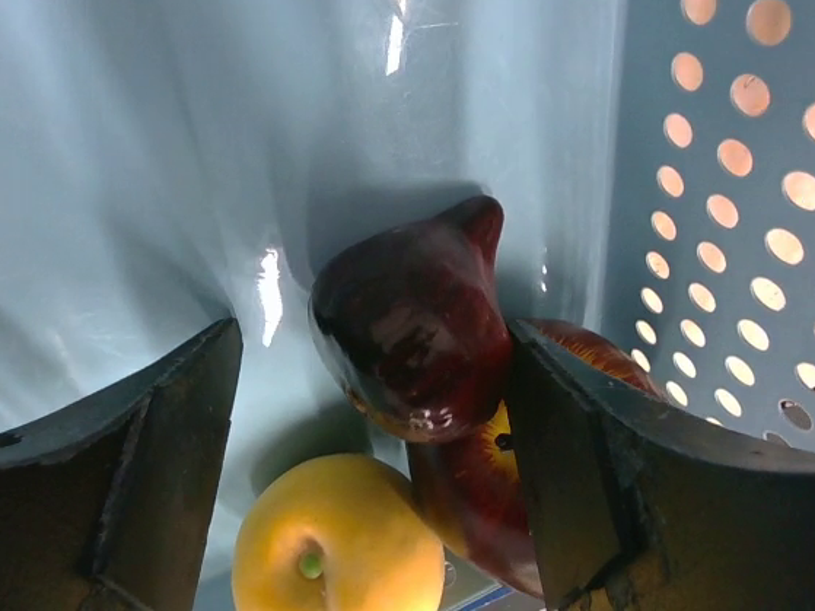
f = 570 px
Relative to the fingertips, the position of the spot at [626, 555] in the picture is lower.
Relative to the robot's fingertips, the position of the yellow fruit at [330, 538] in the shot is lower.
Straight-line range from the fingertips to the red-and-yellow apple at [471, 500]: 4.9 cm.
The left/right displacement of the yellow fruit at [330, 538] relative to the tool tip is 1.0 cm left.
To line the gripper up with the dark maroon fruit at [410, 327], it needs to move 0.8 cm right.
